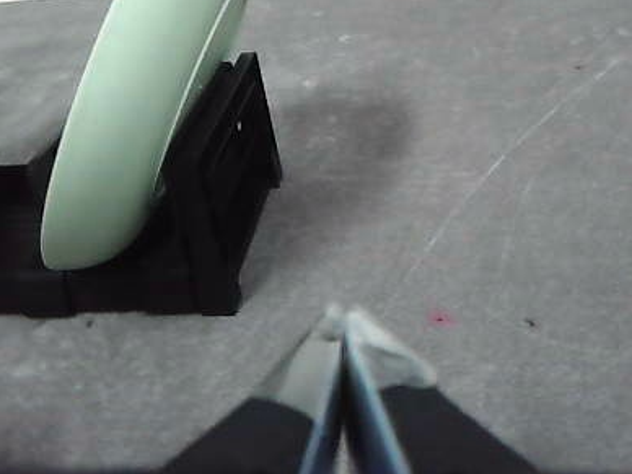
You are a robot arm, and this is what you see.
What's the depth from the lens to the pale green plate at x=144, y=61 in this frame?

24.2 centimeters

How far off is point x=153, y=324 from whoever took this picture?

33.7 centimeters

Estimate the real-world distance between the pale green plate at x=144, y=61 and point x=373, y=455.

18.0 centimeters

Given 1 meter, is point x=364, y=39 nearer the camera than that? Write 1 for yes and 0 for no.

1

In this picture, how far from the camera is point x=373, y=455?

9.8 centimeters

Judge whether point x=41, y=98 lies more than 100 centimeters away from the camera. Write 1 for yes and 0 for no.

0

